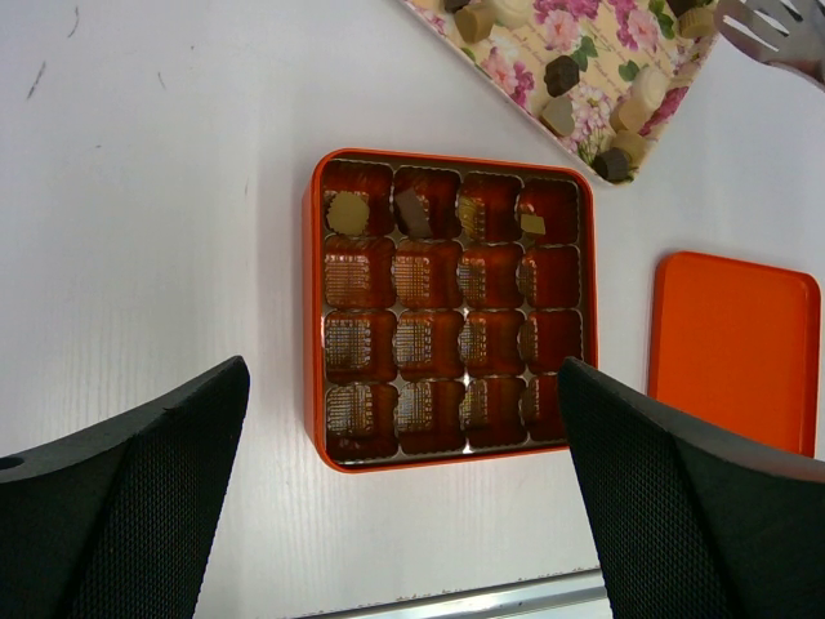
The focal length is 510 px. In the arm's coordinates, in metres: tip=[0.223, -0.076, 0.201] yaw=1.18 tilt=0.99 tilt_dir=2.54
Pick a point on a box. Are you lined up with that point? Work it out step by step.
Box: at (315, 324)
Where the gripper would land if it went straight down: (329, 363)
Offset right in the image: about -0.008 m
Offset up in the image: about 0.023 m
Image right, in the arm's axes = (cos(yaw), sin(yaw)) = (cos(1.18), sin(1.18)) = (0.381, 0.925)
Image up, in the arm's axes = (-sin(yaw), cos(yaw)) = (-0.925, 0.381)
Move = offset right * image right + offset up * image up = -0.008 * (0.381, 0.925) + 0.023 * (-0.925, 0.381) = (-0.024, 0.001) m
Goal = tip + move = (0.223, -0.076) + (-0.024, 0.001) = (0.199, -0.075) m
Length of the move = sqrt((-0.024)^2 + 0.001^2) = 0.024 m
Lined up (within 0.02 m)? 0.024 >= 0.02, so no
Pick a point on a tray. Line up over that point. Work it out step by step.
Tray: at (606, 39)
Where the gripper would land if it went straight down: (329, 363)
Offset right in the image: about 0.223 m
Offset up in the image: about 0.257 m
Image right, in the arm's axes = (cos(yaw), sin(yaw)) = (cos(1.18), sin(1.18)) = (0.381, 0.925)
Image up, in the arm's axes = (-sin(yaw), cos(yaw)) = (-0.925, 0.381)
Move = offset right * image right + offset up * image up = 0.223 * (0.381, 0.925) + 0.257 * (-0.925, 0.381) = (-0.153, 0.304) m
Goal = tip + move = (0.223, -0.076) + (-0.153, 0.304) = (0.070, 0.228) m
Length of the move = sqrt((-0.153)^2 + 0.304^2) = 0.340 m
Lined up already (within 0.02 m)? 0.340 >= 0.02, so no
